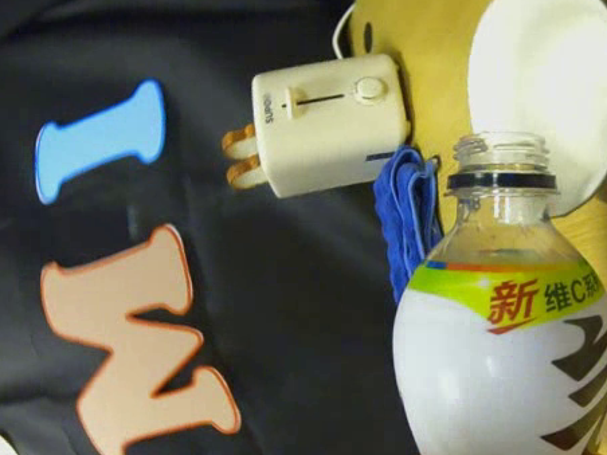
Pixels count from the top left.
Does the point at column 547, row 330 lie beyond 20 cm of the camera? No.
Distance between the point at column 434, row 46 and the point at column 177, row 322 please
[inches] It's about 22.4 in.
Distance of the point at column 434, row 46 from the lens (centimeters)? Looks like 34.0 cm.
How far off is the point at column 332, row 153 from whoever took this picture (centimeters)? The camera is 42.2 cm from the point at column 332, row 153.
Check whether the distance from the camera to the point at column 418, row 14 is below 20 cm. No.
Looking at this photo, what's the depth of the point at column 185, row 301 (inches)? Its depth is about 26.8 in.
